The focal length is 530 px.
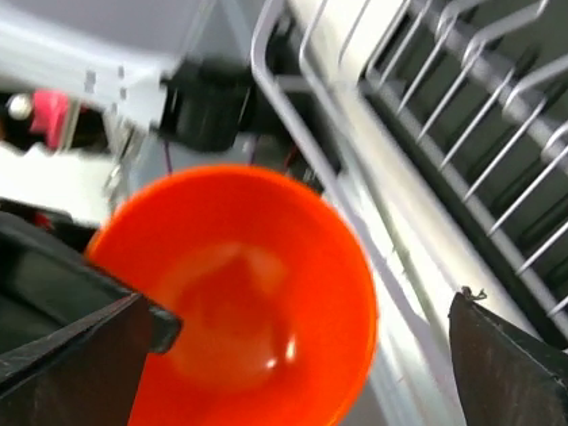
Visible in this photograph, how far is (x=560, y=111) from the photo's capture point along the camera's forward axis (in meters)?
0.309

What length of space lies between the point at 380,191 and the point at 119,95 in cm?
24.9

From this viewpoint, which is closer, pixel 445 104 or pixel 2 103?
pixel 445 104

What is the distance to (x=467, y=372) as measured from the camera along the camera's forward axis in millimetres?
125

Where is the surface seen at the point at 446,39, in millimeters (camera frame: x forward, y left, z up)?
(356, -109, 116)

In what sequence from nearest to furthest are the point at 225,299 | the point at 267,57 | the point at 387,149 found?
the point at 225,299
the point at 387,149
the point at 267,57

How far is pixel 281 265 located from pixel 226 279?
2.6cm

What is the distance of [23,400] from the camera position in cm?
8.8

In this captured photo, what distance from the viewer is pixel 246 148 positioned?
0.676m

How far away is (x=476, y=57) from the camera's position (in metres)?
0.337

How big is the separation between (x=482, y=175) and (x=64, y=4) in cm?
62.9

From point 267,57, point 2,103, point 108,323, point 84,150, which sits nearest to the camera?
point 108,323

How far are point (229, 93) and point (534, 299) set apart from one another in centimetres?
31.5

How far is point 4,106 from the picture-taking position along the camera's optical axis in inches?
57.76

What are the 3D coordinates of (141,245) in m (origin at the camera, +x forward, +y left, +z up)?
(0.217, 0.057, -0.013)

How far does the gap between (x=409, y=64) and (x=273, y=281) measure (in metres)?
0.226

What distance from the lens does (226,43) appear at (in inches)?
28.66

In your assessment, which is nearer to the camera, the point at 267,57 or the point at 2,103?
the point at 267,57

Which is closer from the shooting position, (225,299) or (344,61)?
(225,299)

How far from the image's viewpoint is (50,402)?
0.316 feet

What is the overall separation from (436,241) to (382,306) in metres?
0.089

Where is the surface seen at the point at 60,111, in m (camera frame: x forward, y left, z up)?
(1.458, 0.592, 0.268)

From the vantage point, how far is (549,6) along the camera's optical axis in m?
0.307
